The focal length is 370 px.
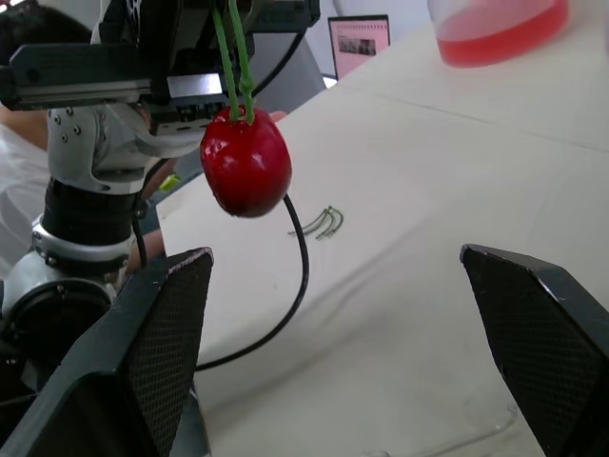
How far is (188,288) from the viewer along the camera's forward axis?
0.268 ft

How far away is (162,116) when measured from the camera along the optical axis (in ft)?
0.43

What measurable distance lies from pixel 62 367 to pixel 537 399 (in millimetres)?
84

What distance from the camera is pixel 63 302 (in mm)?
251

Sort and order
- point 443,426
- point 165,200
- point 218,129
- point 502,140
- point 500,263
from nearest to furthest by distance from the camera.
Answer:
point 500,263 → point 218,129 → point 443,426 → point 502,140 → point 165,200

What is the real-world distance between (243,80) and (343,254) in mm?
276

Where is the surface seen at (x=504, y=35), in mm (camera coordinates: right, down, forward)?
(249, -242, 465)

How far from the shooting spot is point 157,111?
0.13 metres

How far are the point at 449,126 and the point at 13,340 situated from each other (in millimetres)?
454

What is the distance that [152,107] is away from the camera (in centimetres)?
12.9

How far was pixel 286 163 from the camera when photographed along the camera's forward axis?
0.11 meters

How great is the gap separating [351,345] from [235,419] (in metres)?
0.11

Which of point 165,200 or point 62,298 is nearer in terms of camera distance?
point 62,298

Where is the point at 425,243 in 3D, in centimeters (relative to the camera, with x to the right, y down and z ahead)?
(10.3, 1.3, 32.2)

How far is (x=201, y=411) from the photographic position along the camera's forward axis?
0.30m

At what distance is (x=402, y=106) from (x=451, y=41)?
0.11 metres

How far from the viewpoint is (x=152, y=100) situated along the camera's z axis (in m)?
0.13

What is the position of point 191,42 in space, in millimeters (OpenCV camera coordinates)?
(-34, -55, 110)

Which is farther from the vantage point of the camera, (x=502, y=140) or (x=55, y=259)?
(x=502, y=140)

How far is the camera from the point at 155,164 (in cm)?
26.1

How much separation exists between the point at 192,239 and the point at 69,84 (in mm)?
421

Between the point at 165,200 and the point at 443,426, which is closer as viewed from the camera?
the point at 443,426

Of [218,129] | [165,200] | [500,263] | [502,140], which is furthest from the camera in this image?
[165,200]
